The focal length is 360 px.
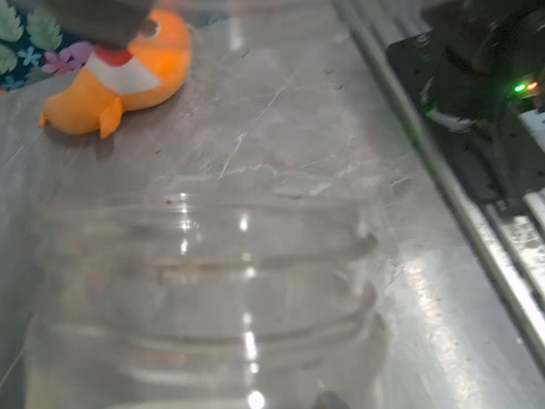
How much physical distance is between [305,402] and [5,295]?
1.316 ft

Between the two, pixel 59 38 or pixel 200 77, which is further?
pixel 59 38

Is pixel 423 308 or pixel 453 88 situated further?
pixel 453 88

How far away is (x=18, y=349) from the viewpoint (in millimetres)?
317

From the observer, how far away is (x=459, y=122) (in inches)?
14.73

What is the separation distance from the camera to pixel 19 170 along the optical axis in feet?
1.41

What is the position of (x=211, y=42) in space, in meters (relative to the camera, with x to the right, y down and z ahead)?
(-0.092, -0.223, 0.511)

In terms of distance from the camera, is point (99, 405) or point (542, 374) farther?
point (542, 374)

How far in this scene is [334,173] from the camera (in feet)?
1.26

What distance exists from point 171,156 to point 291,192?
15.2 cm

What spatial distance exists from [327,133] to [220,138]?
12.3cm

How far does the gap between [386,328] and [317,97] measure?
0.829ft

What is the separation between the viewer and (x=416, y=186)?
14.61 inches

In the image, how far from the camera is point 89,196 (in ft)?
1.30

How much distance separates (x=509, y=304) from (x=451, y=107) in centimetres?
16.9

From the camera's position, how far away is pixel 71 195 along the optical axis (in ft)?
1.31

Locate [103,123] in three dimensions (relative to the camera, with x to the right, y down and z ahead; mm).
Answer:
(-206, -92, 402)

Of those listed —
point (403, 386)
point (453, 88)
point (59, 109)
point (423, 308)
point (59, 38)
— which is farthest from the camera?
point (59, 38)

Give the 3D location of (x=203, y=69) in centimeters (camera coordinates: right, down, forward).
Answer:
(-9.9, -17.7, 48.4)

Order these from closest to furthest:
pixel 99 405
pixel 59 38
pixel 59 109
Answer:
1. pixel 99 405
2. pixel 59 109
3. pixel 59 38

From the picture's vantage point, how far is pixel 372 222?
13.99 inches

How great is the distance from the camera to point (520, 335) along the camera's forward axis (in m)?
0.31

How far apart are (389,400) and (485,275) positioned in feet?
0.42
